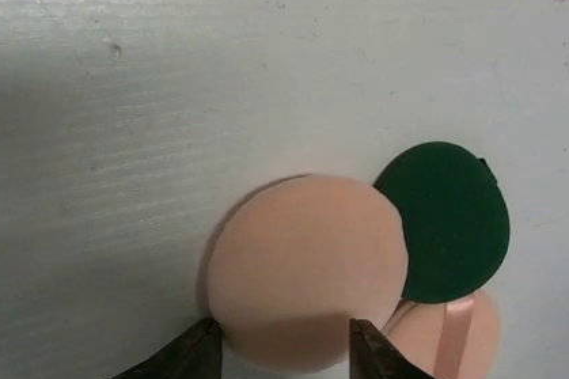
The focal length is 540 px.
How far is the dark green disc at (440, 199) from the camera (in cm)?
18.1
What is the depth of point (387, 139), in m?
0.16
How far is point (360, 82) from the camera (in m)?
0.15
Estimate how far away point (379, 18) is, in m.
0.14
